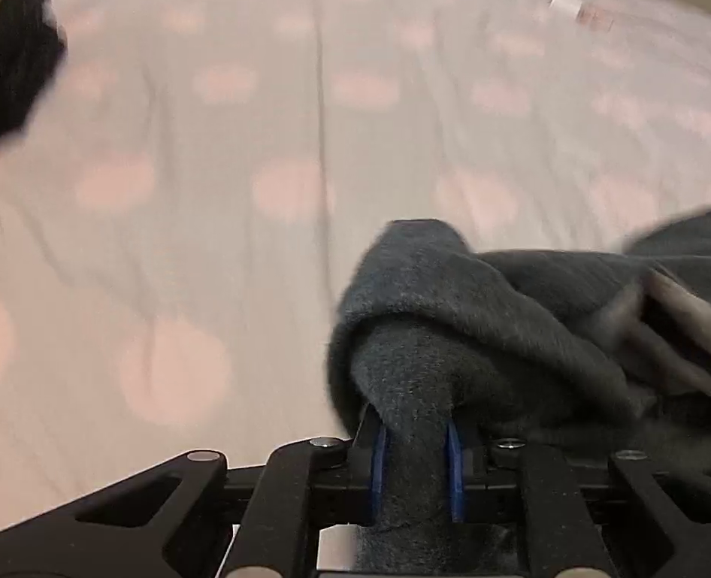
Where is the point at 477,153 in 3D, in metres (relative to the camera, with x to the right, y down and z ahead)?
(0.111, -0.125, 0.493)

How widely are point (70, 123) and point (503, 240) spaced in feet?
1.354

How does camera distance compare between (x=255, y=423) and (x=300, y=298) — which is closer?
(x=255, y=423)

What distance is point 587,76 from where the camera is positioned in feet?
2.130

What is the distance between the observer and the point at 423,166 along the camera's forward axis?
46.9 centimetres

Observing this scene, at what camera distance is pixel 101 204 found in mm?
403

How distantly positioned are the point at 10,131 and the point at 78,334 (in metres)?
0.263

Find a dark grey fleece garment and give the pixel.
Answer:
(567,309)

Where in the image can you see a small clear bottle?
(581, 8)

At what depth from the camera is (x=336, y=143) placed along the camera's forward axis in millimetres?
480

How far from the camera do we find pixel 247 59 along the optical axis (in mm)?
573

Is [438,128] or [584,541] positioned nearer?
[584,541]

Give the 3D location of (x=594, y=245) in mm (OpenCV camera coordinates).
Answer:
(194, -36, 424)

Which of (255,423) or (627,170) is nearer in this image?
(255,423)

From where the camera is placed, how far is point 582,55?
0.696 metres

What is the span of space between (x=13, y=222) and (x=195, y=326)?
192 mm

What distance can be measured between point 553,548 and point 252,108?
501 mm

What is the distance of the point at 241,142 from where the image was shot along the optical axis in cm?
46.6

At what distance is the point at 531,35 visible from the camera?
2.365ft
